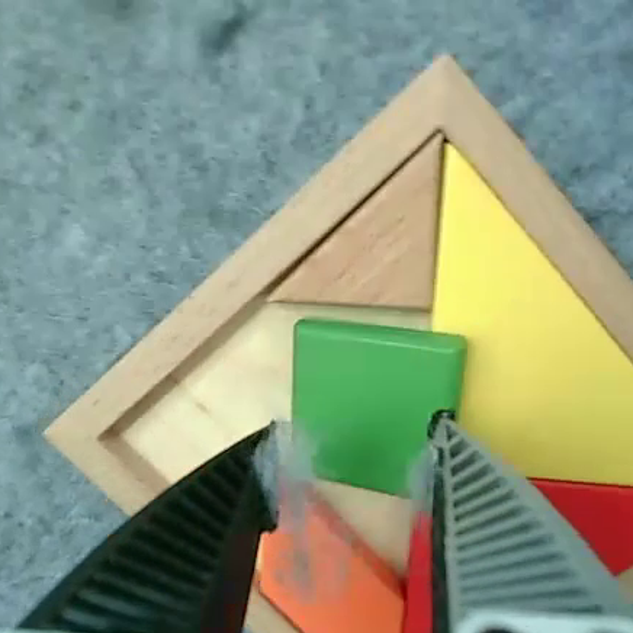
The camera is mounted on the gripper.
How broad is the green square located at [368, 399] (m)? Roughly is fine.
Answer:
roughly 0.03 meters
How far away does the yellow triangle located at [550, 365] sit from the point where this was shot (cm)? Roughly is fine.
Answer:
roughly 14 centimeters
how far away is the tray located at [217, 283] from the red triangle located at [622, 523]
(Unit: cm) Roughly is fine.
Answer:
roughly 10 centimeters
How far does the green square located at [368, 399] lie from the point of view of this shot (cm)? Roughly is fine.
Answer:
roughly 14 centimeters
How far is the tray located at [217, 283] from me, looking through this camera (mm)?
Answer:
roughly 138 millimeters
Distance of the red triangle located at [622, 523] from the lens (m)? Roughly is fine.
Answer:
roughly 0.15 meters
